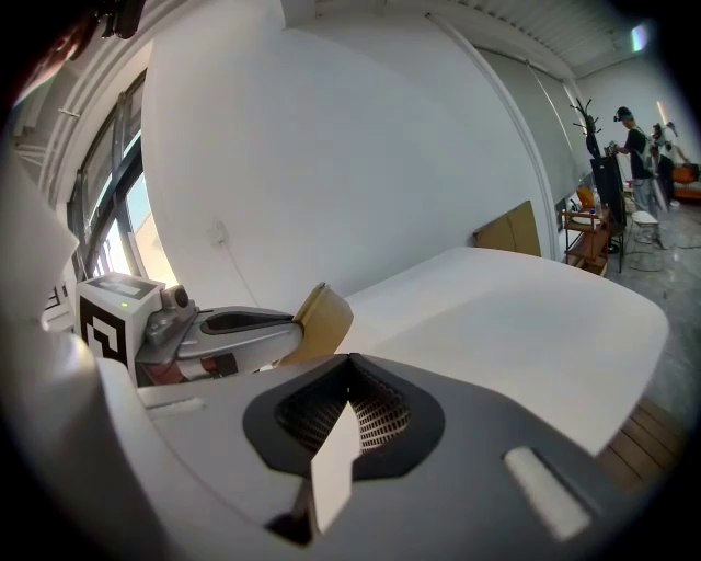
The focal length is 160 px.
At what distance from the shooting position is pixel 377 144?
0.577m

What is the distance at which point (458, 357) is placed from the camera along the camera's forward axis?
178 mm

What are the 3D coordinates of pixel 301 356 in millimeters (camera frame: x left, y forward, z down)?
(45, 138, 72)

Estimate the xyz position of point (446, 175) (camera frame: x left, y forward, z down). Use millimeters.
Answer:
(-432, 626, -463)

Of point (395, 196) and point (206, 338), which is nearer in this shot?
point (206, 338)

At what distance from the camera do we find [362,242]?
0.662 meters

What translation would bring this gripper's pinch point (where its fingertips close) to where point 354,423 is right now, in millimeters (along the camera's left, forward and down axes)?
(-10, 54, 123)

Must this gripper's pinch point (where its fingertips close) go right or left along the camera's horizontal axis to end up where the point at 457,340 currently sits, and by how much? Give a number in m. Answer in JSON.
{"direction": "right", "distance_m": 0.157}

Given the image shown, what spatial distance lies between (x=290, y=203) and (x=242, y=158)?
319mm

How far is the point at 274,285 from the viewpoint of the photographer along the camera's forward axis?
0.672 m

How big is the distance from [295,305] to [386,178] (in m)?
0.662

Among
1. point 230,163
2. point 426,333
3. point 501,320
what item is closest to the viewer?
point 501,320

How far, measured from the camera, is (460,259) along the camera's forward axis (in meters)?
0.431

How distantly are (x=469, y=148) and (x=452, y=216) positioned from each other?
0.395 m

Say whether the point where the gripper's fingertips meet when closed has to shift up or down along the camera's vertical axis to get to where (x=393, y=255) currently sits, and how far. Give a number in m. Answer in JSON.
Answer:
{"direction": "up", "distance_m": 0.143}

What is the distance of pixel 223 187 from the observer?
56.4 centimetres

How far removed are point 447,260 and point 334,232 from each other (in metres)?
0.425

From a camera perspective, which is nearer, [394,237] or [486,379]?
[486,379]

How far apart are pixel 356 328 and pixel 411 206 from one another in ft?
1.810

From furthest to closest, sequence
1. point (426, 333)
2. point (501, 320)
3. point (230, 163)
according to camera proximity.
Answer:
point (230, 163) → point (426, 333) → point (501, 320)

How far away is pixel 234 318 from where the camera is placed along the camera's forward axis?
144 millimetres

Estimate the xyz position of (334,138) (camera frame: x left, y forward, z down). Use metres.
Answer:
(0.071, 0.560, -0.569)

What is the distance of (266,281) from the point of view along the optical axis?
2.184 feet

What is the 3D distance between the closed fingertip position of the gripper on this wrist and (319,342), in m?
0.049

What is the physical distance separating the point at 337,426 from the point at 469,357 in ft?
0.605

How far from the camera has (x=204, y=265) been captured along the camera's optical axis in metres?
0.627

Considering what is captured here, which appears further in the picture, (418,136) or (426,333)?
(418,136)
